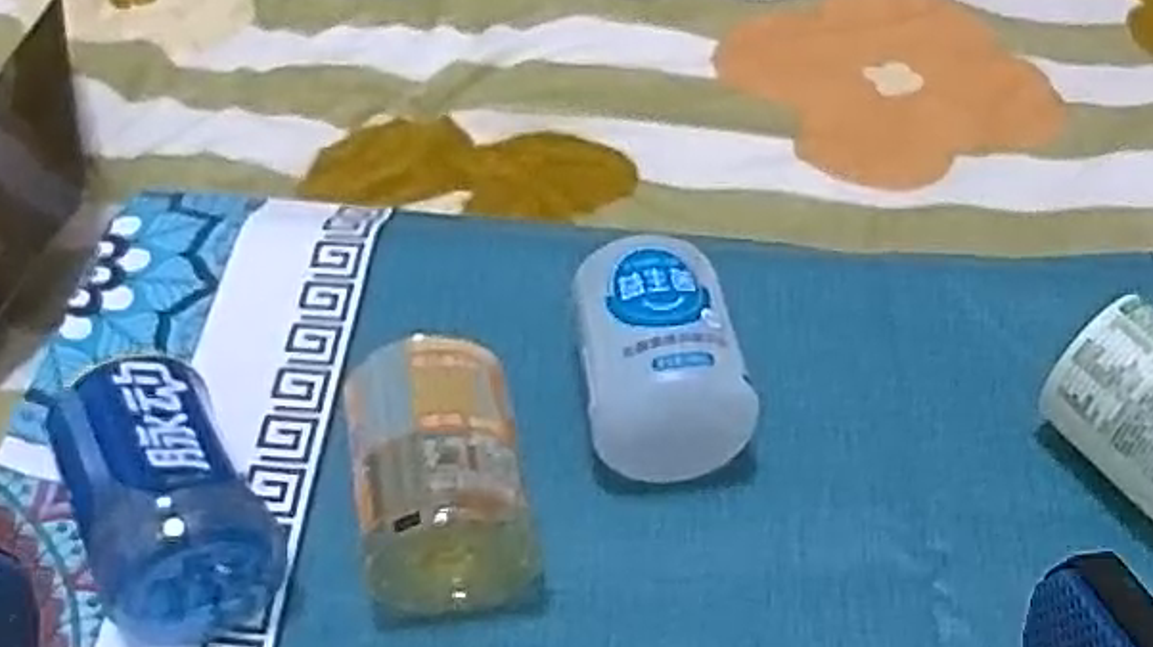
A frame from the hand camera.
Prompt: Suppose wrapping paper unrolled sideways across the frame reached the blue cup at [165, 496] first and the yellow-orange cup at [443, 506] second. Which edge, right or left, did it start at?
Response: Left

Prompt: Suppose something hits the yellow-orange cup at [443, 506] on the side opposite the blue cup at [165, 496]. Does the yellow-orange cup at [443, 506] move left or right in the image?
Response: Left

